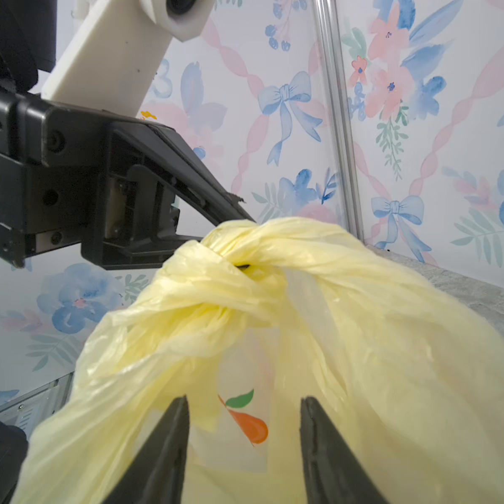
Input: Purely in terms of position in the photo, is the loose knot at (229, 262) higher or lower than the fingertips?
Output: higher
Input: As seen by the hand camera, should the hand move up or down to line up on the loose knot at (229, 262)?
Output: up
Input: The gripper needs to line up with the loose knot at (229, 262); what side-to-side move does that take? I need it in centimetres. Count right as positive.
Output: -0.9
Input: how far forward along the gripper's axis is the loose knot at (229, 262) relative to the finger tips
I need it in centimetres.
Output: 3.9
